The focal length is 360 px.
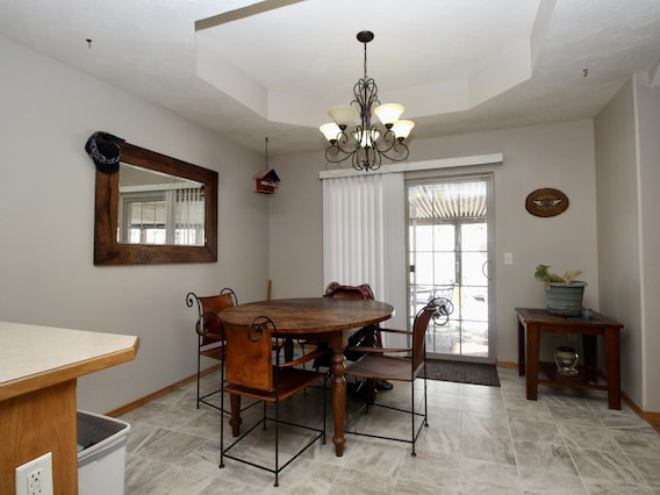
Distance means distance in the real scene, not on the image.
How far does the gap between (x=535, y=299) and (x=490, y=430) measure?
1.72 metres

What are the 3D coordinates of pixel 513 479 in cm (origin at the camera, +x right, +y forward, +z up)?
(96, 188, -121)

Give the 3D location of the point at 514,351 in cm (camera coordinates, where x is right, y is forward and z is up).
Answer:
(190, 369, -107)

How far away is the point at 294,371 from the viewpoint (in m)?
2.29

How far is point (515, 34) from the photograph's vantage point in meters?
2.55

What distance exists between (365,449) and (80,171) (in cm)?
264

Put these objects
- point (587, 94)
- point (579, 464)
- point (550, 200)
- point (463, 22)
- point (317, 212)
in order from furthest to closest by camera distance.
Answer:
point (317, 212)
point (550, 200)
point (587, 94)
point (463, 22)
point (579, 464)

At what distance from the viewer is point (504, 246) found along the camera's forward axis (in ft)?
12.2

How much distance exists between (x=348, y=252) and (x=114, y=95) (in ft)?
8.81

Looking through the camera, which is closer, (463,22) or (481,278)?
(463,22)

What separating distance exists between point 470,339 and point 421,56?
9.33 ft

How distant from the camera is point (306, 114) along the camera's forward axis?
365 centimetres

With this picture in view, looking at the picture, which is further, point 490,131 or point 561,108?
point 490,131

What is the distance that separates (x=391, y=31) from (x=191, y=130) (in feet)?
6.71

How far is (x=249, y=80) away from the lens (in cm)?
321

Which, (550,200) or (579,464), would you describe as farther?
(550,200)

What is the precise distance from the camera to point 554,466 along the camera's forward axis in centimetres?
198

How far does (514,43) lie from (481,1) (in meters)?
0.64

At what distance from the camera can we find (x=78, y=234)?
255 cm

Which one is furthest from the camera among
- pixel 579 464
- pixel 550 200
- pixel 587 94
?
pixel 550 200

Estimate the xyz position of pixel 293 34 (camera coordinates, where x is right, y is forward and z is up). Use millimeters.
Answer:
(-254, 2564, 1497)

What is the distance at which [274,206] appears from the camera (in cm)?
475

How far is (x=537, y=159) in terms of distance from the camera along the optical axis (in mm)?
3614
